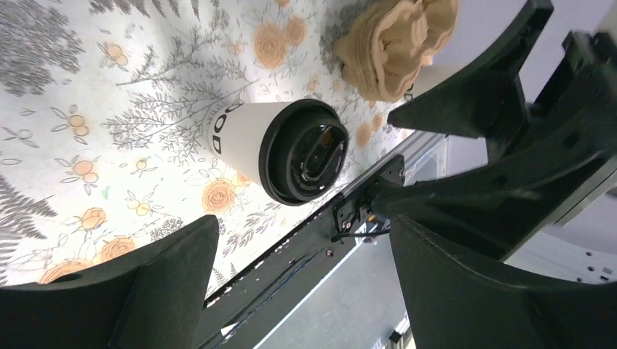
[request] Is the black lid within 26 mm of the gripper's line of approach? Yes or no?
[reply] No.
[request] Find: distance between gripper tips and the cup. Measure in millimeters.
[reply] Estimated at 96 mm.
